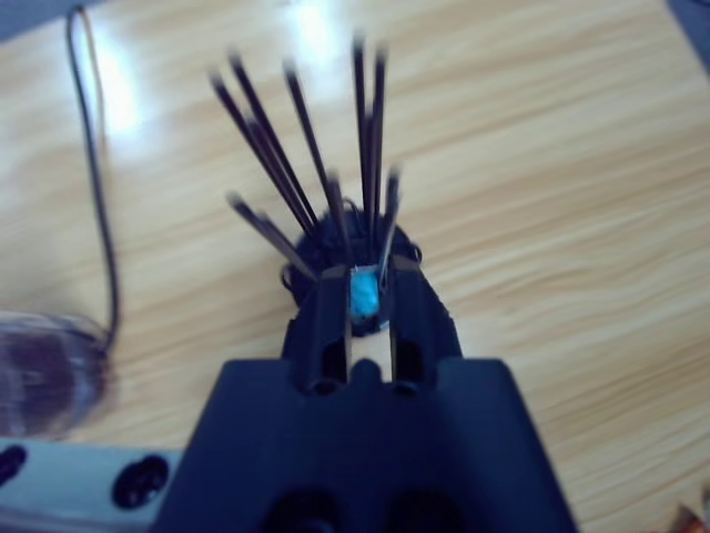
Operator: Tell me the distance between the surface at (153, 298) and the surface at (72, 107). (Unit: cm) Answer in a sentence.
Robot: From the surface at (153, 298) to the surface at (72, 107) it is 21.3 cm.
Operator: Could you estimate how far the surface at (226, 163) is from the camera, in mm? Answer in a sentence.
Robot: The estimated depth of the surface at (226, 163) from the camera is 302 mm.
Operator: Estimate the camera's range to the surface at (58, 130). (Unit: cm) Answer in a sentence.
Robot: Along the camera's viewing axis, the surface at (58, 130) is 30.9 cm out.
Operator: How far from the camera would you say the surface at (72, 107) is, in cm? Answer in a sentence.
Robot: The surface at (72, 107) sits 31.2 cm from the camera.
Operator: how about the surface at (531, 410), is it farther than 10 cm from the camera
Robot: yes
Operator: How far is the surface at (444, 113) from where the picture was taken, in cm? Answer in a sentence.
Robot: Looking through the camera, the surface at (444, 113) is about 30.7 cm away.
